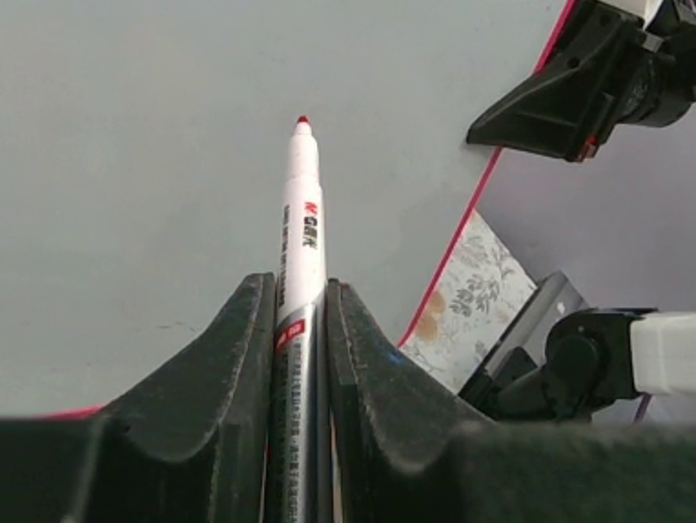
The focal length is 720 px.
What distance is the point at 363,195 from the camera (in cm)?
41.5

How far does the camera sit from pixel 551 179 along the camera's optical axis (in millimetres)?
835

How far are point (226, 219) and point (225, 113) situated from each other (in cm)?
6.2

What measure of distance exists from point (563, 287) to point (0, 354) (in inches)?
26.73

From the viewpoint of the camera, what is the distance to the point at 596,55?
44.4 centimetres

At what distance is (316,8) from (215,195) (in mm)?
100

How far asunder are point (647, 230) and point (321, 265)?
742 millimetres

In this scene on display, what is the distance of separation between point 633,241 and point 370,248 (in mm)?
475

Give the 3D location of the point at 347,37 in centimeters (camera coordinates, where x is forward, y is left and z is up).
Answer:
(33.2, 0.0, 10.6)

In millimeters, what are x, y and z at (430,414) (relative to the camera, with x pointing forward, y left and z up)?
(80, -9, -17)

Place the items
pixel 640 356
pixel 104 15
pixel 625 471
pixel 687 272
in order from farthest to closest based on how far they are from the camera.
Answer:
pixel 687 272 → pixel 640 356 → pixel 104 15 → pixel 625 471

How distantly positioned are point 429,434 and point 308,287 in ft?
0.215

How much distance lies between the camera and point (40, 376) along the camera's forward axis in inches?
13.55

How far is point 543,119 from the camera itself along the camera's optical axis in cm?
46.0

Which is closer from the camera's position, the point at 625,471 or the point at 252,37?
the point at 625,471

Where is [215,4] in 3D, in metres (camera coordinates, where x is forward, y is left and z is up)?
(0.278, 0.053, 0.103)

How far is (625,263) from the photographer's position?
2.728 feet

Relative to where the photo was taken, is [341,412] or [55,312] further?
[55,312]

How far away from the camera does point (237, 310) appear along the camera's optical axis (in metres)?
0.120

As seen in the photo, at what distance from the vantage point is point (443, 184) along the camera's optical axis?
460 mm

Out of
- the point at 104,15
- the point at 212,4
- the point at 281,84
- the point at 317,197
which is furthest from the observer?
the point at 281,84

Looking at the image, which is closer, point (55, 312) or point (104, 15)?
point (104, 15)

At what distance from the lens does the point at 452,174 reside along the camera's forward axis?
0.459 m
